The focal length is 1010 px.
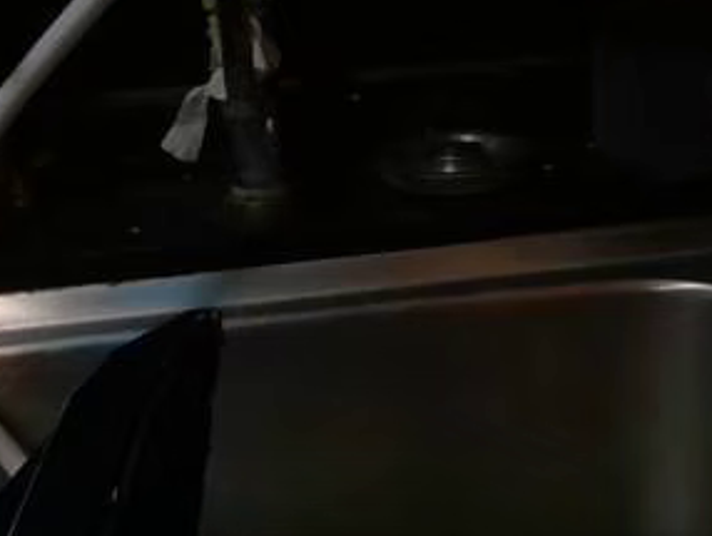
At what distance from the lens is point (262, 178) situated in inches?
20.21

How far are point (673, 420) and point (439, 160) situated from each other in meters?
0.18

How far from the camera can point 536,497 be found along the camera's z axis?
49.9cm

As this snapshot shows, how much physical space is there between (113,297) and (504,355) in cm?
18.5

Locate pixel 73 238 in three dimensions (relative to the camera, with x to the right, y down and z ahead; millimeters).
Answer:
(-141, -16, 514)

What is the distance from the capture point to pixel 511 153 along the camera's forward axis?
53.6cm

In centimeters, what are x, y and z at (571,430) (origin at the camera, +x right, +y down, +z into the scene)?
(10.5, 7.8, 48.9)

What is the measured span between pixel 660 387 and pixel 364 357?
14.3 cm

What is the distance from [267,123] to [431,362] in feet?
0.45

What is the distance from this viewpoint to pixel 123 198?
0.55 metres

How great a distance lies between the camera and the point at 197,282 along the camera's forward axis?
1.595ft

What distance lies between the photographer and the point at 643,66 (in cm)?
48.6

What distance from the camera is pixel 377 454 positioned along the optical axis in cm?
48.8

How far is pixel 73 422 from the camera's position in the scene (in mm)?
87

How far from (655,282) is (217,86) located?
22.6 centimetres

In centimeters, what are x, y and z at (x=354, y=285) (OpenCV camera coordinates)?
(0.0, 0.8, 48.0)

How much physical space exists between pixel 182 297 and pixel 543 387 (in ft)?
0.58

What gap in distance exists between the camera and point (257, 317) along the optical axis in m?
0.47
